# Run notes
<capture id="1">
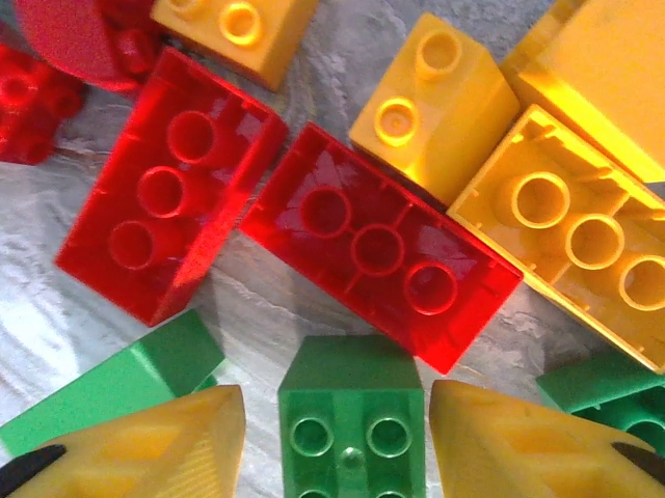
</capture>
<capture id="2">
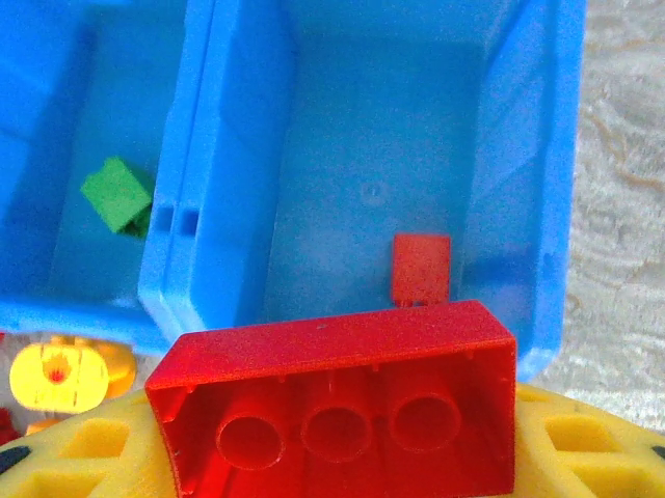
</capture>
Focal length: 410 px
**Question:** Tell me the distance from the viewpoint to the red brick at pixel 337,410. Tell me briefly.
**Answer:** 76 mm or so.

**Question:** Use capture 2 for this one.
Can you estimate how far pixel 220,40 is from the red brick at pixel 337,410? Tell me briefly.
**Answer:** Looks like 159 mm.

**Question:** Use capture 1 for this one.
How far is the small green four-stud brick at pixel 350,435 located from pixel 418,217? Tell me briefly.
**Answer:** Roughly 53 mm.

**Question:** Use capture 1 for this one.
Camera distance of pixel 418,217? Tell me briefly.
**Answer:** Somewhere near 100 mm.

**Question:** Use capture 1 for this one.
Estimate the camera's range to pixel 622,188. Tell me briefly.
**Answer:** Approximately 94 mm.

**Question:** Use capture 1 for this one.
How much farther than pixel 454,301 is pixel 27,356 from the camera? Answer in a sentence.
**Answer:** The gap is 35 mm.

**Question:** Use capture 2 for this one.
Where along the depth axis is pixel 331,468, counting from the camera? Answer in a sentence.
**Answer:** The depth is 78 mm.

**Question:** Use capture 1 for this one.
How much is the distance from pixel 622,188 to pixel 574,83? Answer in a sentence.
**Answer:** I get 29 mm.

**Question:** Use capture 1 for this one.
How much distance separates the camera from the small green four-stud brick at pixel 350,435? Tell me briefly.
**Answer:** Estimated at 87 mm.

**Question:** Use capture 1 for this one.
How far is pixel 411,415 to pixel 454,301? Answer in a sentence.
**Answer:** It comes to 29 mm.

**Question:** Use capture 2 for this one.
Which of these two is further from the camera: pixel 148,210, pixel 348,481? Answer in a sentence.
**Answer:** The farther one is pixel 148,210.

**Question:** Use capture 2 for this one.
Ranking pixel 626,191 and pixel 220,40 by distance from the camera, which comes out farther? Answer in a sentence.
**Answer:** It would be pixel 626,191.

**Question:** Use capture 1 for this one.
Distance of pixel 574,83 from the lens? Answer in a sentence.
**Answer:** The camera is 82 mm from pixel 574,83.

